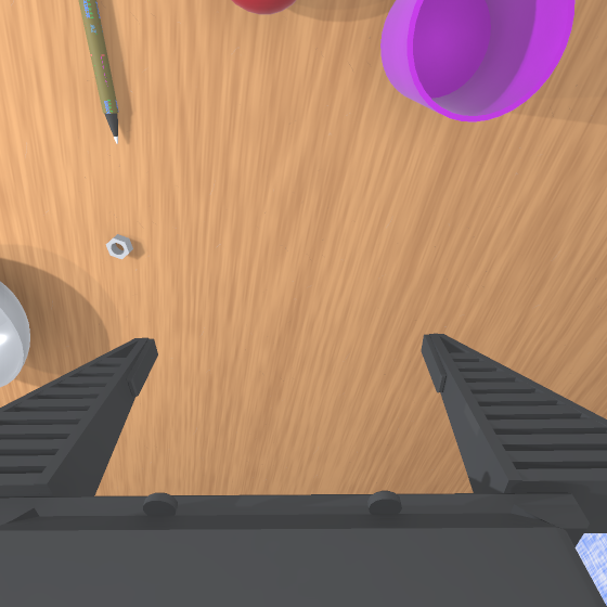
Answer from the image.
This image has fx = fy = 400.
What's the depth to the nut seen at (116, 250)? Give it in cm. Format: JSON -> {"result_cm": 38.9}
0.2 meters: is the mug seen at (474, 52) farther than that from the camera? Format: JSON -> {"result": true}
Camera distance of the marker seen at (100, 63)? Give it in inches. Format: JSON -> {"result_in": 11.8}
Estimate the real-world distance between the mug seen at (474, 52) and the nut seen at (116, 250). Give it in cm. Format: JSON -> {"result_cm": 34.5}
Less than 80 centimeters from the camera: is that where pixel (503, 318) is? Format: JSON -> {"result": true}
